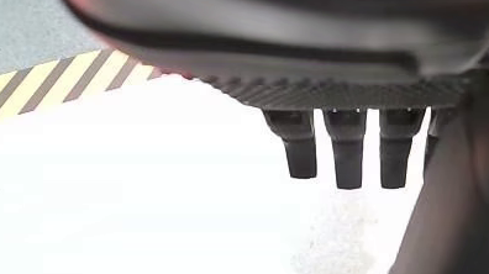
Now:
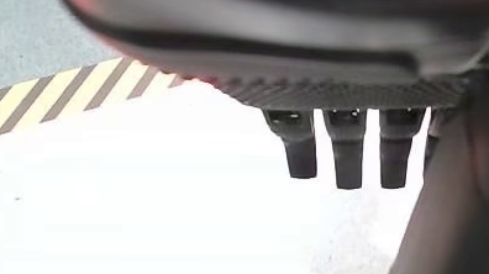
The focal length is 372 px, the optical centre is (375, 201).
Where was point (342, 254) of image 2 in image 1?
[324, 241]
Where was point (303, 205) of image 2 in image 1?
[284, 194]
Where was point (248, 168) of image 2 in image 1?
[230, 158]
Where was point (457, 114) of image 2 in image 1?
on the gripper
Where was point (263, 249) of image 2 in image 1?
[245, 237]
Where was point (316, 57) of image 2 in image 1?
on the gripper
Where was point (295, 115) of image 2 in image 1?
on the gripper
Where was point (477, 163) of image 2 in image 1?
on the gripper
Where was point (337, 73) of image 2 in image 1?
on the gripper
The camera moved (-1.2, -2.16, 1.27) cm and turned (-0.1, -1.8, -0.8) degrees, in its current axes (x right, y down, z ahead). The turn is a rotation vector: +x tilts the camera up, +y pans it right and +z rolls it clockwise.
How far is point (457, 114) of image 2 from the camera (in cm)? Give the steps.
Same point in image 1: it moves with the camera, so can't triangulate
Depth ~ 7.8 cm
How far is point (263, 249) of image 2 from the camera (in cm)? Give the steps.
Same point in image 1: (245, 237)
Lens distortion: small
Corrected for the turn = (245, 237) rotated by (0.1, 1.8, 0.8) degrees = (258, 234)
Parallax in y = 234 - 249 = -15 px
Pixels from centre = 234 - 201 = 33 px
Depth = (focal length * move down - pixels from centre * move ahead) / parallax = (372 * (-2.16) - 33 * 1.27) / (-15) = (-803.52 - 41.91) / (-15) = -845.43 / (-15) = 56.4 cm
